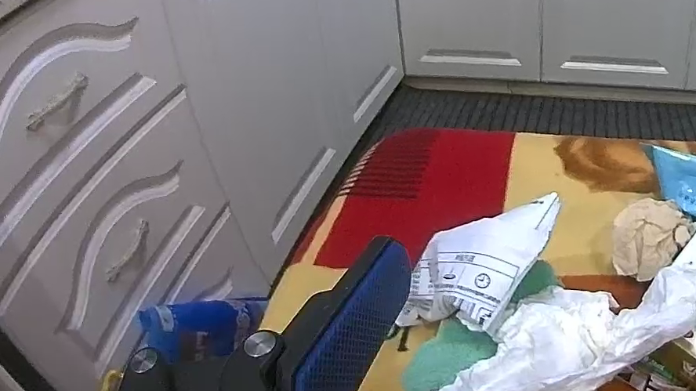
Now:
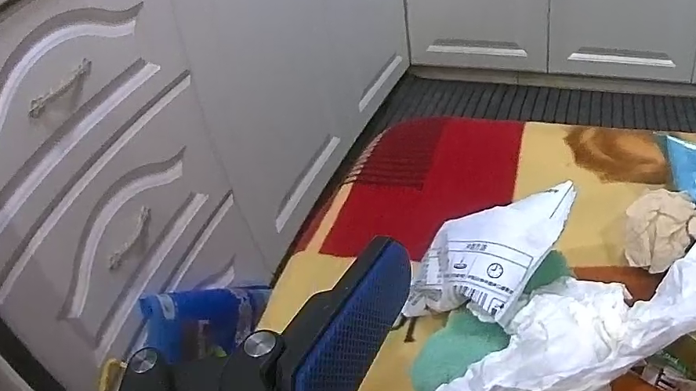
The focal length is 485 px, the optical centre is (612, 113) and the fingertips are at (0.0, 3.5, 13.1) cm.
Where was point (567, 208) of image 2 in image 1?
[552, 220]
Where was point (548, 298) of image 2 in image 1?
[535, 308]
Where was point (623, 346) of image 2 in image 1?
[607, 354]
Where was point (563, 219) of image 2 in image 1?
[549, 230]
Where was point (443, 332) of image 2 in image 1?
[433, 341]
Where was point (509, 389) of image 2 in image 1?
out of view
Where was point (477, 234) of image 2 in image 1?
[466, 245]
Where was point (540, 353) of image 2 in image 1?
[527, 361]
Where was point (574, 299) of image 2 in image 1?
[560, 308]
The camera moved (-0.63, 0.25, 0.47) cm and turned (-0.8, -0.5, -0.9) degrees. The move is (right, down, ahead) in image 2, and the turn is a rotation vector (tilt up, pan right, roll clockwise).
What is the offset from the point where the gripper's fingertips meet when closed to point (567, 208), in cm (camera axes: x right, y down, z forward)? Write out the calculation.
Same point in image 1: (552, 220)
Lens distortion: small
Without the rotation = (552, 220) rotated by (0.8, 0.5, 0.9) degrees = (555, 212)
Parallax in x = 555 − 567 = -12 px
Pixels from centre = 555 − 612 = -57 px
Depth = (focal length × move right − pixels from centre × move ahead) / parallax = (485 × (-0.63) − (-57) × 0.47) / (-12) = (-305.55 − (-26.79)) / (-12) = -278.76 / (-12) = 23.2 cm
Right of the camera = (x − centre x) × depth / focal length = (567 − 612) × 23.2 / 485 = -2.2 cm
Down from the camera = (y − centre y) × depth / focal length = (208 − 113) × 23.2 / 485 = 4.5 cm
From the fingertips = (right, down, depth) − fingertips = (-2.2, 4.5, 23.2) − (0.0, 3.5, 13.1) = (-2.2, 1.0, 10.1) cm
Would the fingertips close on that exact spot? no
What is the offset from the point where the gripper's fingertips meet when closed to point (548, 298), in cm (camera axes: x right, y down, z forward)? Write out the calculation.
Same point in image 1: (535, 308)
Lens distortion: too large to triangulate
Estimated depth ≈ 19.9 cm
Right of the camera ≈ -2.8 cm
Down from the camera ≈ 8.1 cm
From the fingertips = (right, down, depth) − fingertips = (-2.8, 8.1, 19.9) − (0.0, 3.5, 13.1) = (-2.8, 4.6, 6.8) cm
Would the fingertips close on that exact spot? no
